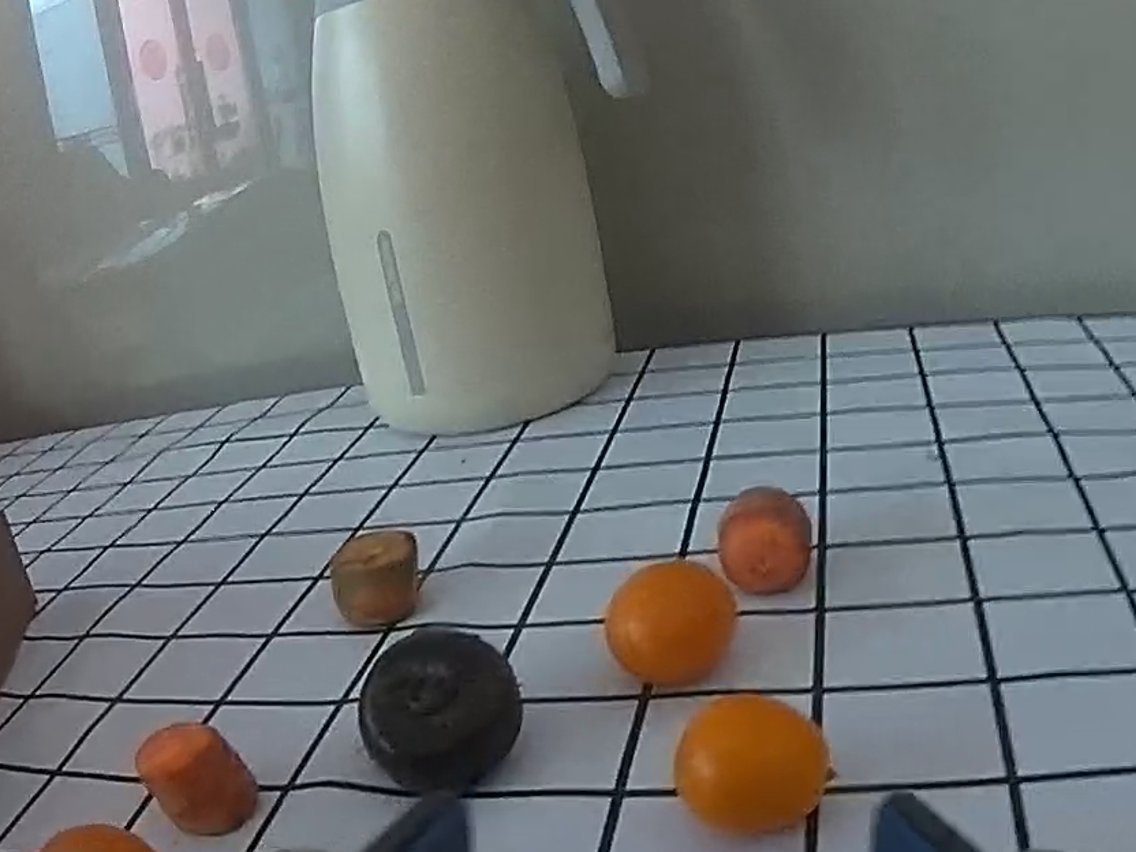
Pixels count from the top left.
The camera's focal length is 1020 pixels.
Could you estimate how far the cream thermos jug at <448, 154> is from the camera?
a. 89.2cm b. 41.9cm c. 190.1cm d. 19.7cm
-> b
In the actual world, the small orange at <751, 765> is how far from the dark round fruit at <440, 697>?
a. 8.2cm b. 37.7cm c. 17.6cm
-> a
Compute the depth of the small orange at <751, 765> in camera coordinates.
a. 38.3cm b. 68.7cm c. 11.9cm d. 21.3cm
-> d
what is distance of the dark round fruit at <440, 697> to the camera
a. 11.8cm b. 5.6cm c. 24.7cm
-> c
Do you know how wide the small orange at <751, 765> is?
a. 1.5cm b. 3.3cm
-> b
